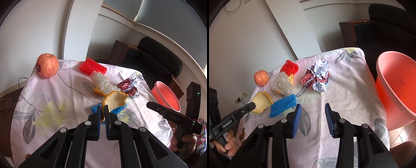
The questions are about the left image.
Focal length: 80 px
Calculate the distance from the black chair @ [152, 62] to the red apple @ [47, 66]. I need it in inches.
47.6 inches.

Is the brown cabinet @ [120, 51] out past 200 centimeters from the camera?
No.

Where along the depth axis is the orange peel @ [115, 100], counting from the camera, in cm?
14.8 centimeters.

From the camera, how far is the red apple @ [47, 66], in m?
0.182 meters.

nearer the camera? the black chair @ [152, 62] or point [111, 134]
Point [111, 134].

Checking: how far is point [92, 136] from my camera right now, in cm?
6.0 centimeters.

